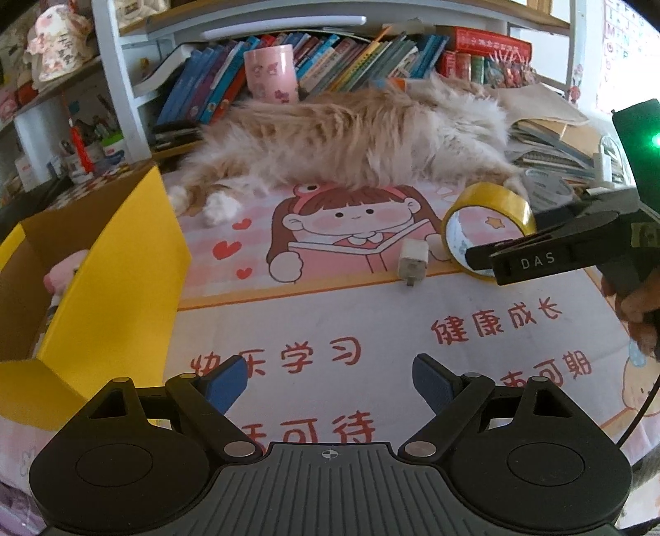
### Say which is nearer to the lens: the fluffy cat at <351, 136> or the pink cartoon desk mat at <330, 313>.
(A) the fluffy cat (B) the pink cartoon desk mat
B

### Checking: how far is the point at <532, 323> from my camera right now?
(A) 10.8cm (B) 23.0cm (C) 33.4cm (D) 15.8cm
B

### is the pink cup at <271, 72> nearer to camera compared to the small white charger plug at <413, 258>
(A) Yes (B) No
B

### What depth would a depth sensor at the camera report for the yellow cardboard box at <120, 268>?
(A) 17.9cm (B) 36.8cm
A

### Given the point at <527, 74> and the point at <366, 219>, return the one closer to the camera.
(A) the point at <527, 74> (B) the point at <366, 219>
B

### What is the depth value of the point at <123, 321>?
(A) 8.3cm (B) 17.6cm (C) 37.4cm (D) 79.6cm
B

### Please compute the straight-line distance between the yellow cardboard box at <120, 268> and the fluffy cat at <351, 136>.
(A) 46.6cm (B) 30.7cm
B

